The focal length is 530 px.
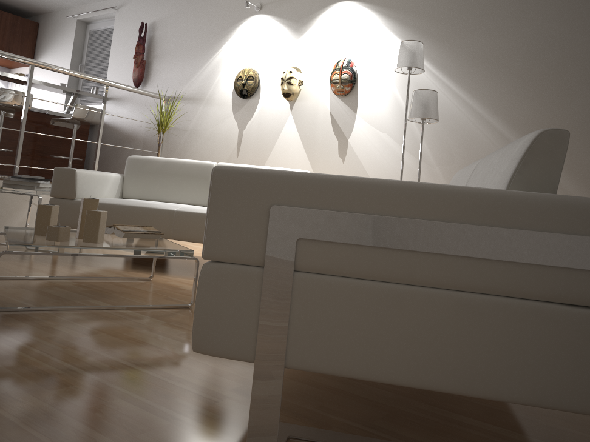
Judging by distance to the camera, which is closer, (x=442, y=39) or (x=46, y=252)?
(x=46, y=252)

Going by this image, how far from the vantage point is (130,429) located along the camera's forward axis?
3.99ft

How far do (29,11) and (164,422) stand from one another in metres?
7.70

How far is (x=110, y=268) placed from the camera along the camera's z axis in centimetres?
325

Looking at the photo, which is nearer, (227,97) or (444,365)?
(444,365)

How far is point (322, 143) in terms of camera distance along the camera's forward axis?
457cm

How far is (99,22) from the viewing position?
6796 millimetres

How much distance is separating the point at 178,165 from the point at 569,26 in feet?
9.74

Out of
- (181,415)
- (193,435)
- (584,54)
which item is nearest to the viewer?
(193,435)

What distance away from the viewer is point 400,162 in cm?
415

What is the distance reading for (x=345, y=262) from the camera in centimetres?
108

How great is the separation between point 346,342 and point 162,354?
85 centimetres

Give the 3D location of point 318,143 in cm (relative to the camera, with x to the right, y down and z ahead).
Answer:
(21, -67, 459)

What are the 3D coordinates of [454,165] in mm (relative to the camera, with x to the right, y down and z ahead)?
(1181, -410, 3903)

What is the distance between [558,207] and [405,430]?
66 centimetres

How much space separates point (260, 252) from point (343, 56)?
3688 mm

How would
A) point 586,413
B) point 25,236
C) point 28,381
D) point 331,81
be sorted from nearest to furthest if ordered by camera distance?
point 586,413
point 28,381
point 25,236
point 331,81

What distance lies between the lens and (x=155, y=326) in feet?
6.76

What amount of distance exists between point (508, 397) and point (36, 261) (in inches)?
116

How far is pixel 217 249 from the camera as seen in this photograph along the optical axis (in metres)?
1.13

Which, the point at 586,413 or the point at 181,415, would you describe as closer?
the point at 586,413

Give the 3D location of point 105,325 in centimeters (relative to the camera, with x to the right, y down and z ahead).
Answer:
(-68, 37, 200)

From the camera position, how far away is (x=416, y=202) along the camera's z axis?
106 centimetres
